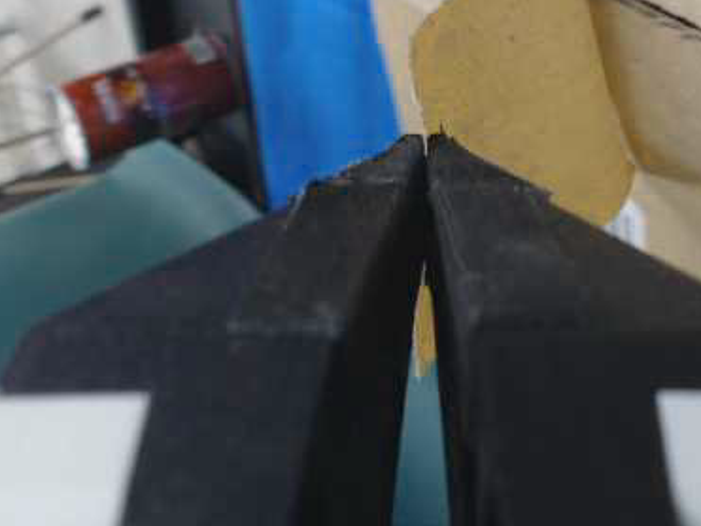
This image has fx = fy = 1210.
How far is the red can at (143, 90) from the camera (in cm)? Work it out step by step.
Actual size: about 4.8 cm
Edge pixels: (133, 61), (159, 136)
Size in the image = sqrt((159 - 133)^2 + (136 - 61)^2) = 79 px
Depth = focal length * actual size / size in the image = 1210 * 4.8 / 79 = 73.5 cm
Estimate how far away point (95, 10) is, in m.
3.437
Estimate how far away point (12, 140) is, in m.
3.783
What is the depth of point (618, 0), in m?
0.210
